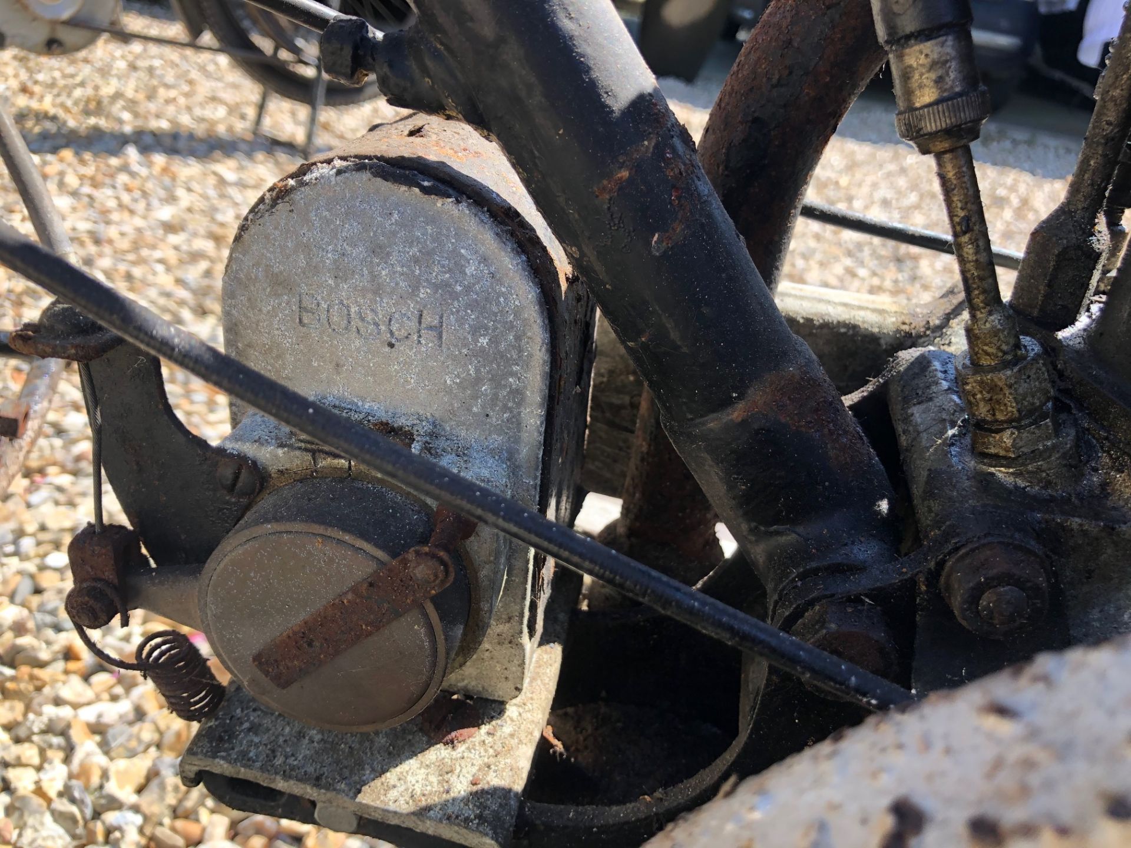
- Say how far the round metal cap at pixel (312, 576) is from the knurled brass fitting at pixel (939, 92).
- 16 cm
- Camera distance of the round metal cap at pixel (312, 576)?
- 28 cm
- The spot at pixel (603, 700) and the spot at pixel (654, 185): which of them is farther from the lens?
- The spot at pixel (603, 700)
